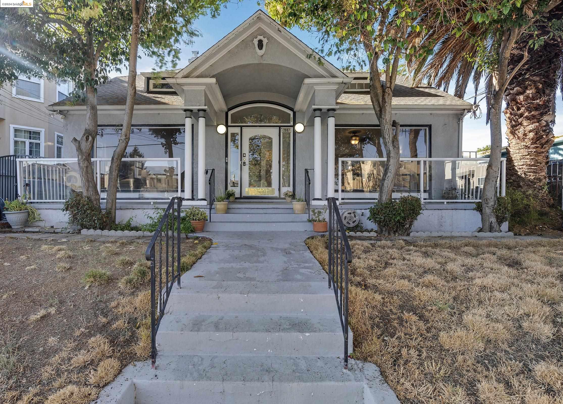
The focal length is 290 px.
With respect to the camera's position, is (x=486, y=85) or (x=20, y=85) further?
(x=20, y=85)

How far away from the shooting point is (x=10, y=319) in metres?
2.62

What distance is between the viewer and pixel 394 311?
271cm

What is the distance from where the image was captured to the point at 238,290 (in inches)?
108

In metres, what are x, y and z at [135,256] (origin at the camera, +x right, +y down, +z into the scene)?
(-2.09, 0.77, 4.09)

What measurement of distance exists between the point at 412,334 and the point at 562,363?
3.19 ft

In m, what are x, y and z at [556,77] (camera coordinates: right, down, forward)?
(6.92, -3.12, 7.20)

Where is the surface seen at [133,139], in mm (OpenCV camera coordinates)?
(-4252, -1806, 8242)

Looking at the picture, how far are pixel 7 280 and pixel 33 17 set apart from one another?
18.7 ft

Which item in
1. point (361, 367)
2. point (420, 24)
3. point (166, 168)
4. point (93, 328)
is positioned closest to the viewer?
point (361, 367)

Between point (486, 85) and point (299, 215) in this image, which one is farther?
point (486, 85)

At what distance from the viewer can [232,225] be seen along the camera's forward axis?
19.8 ft

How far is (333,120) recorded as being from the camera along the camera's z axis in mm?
6586

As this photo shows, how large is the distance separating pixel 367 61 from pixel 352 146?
2.87 metres

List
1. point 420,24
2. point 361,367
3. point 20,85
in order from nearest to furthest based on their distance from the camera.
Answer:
point 361,367, point 420,24, point 20,85

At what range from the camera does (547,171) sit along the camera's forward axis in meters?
8.02

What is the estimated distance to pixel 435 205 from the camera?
6746 mm

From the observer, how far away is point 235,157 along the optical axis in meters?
8.32

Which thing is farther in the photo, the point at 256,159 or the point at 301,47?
the point at 256,159

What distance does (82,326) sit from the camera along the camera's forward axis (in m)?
2.52

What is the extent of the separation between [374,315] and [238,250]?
7.41 ft

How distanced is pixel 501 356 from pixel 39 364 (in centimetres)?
343

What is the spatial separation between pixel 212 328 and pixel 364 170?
568cm
